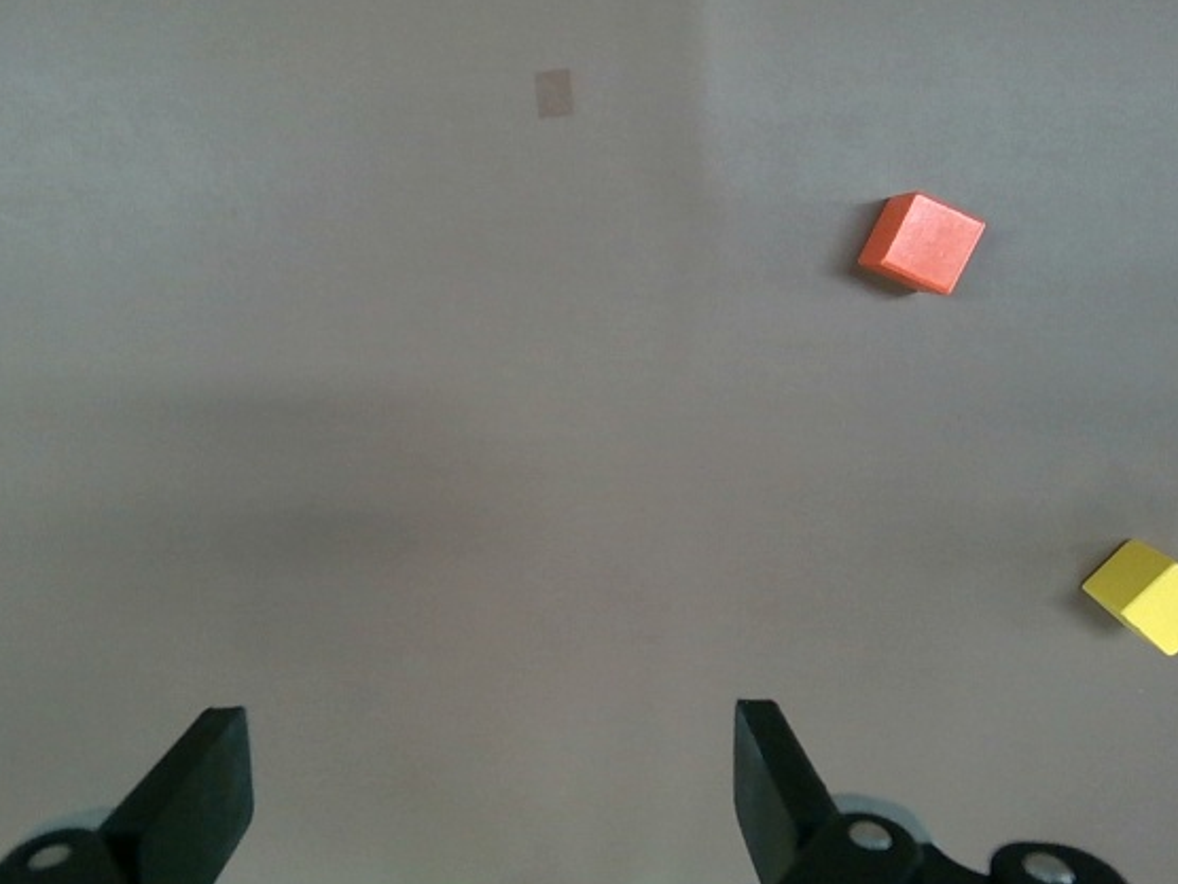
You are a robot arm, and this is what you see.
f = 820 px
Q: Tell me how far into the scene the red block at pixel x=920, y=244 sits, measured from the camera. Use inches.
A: 20.0 inches
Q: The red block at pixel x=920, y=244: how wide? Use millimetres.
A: 58 millimetres
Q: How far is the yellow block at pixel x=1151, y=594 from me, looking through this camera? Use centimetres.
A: 54.6 centimetres
